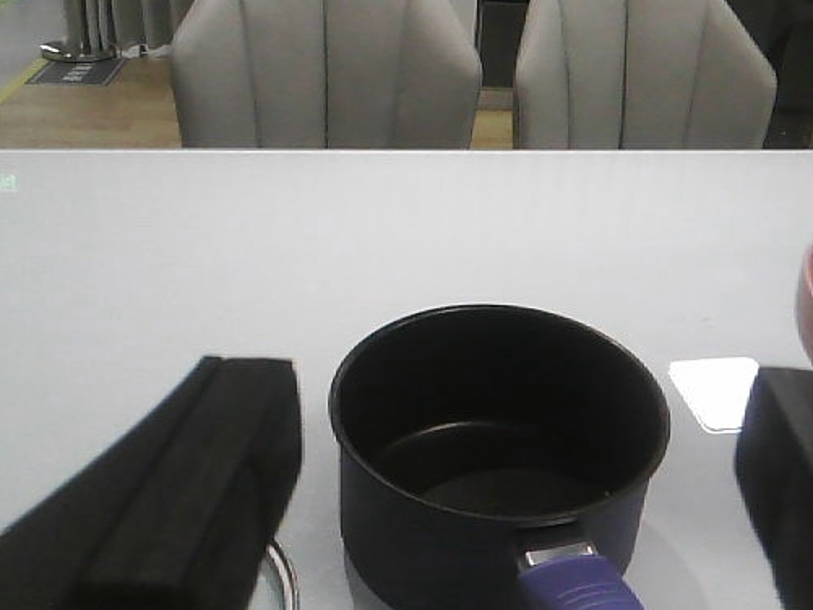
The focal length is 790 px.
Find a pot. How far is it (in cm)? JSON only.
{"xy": [500, 430], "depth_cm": 50.0}
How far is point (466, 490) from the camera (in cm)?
45.6
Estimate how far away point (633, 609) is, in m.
0.288
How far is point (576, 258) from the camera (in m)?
0.726
